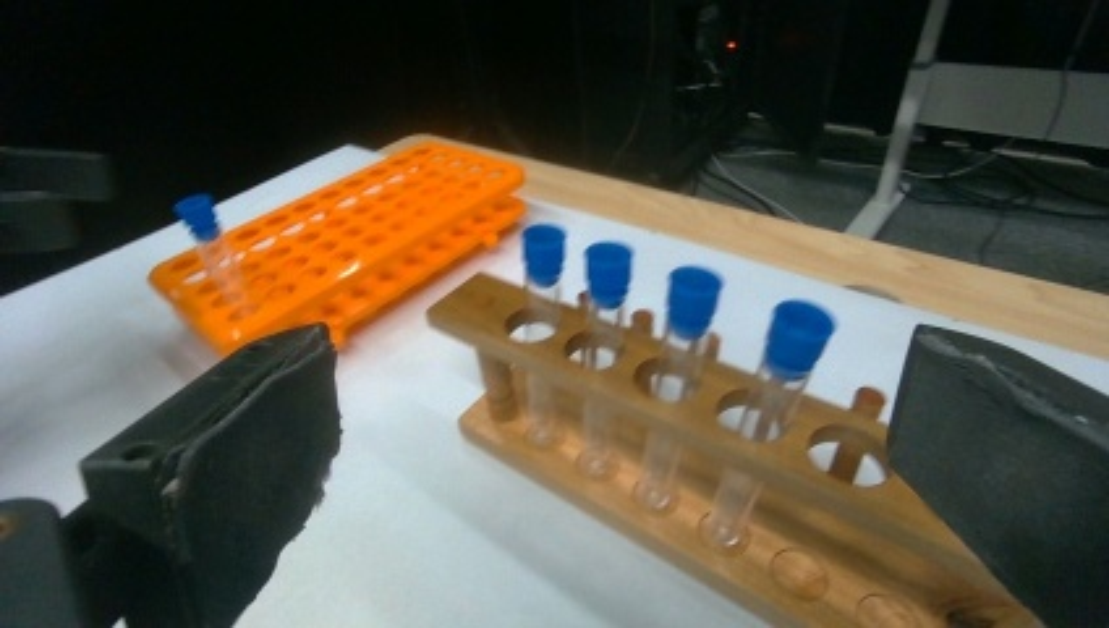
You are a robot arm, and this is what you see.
Prompt: Which of the blue screw cap @ (x=801, y=325) and the wooden tube rack @ (x=853, y=558) is at the front, depth-wise?
Response: the blue screw cap

Prompt: The blue screw cap @ (x=801, y=325) length in meters?
Response: approx. 0.022 metres

Prompt: How wide does the hand have to open to take the blue screw cap @ (x=801, y=325) in meters?
Response: approx. 0.013 metres

Prompt: How far from the orange rack @ (x=341, y=252) is the wooden tube rack @ (x=853, y=558) in meters?
Response: approx. 0.318 metres

